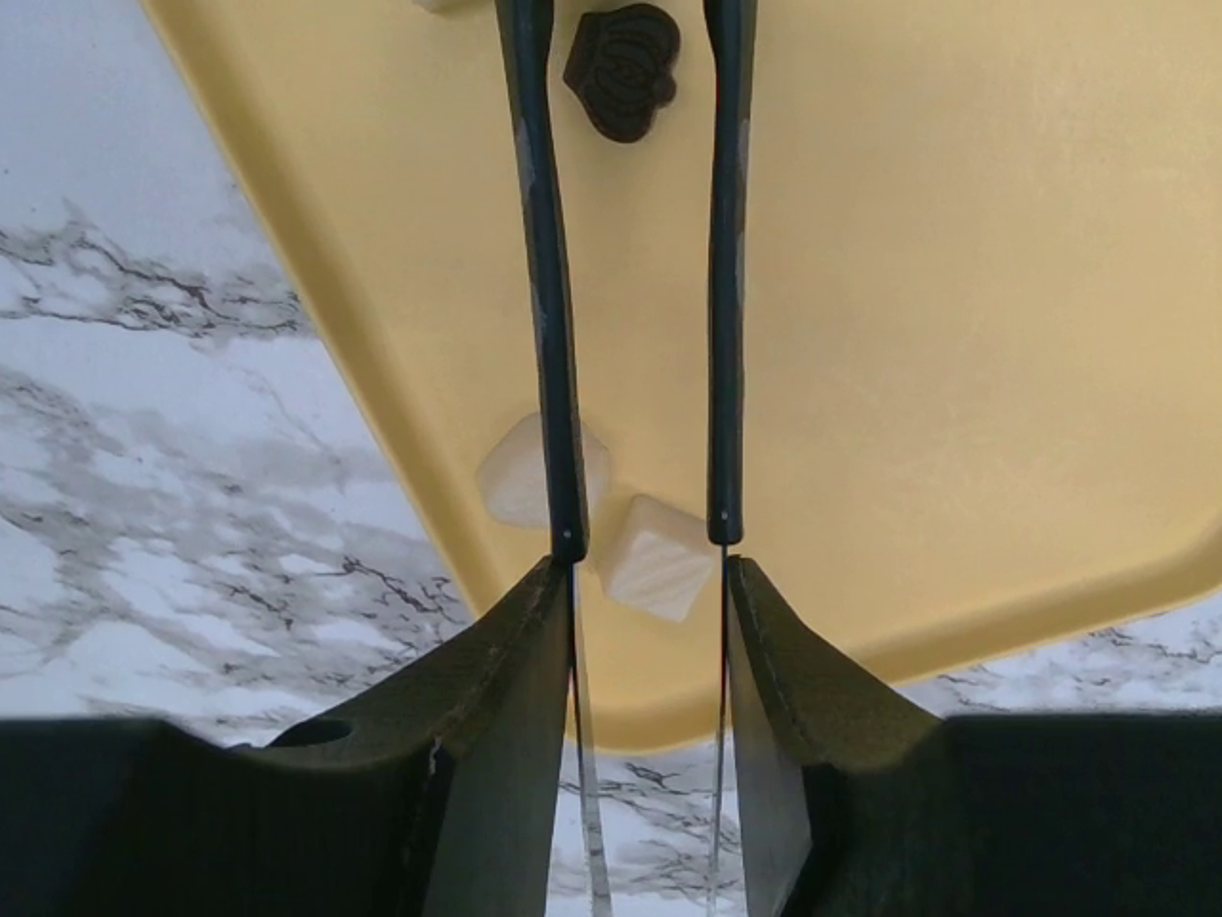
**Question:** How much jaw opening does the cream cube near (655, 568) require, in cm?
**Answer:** 2.5 cm

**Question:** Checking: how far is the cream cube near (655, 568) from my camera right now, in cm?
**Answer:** 21.3 cm

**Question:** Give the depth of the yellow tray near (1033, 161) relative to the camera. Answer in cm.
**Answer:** 18.8 cm

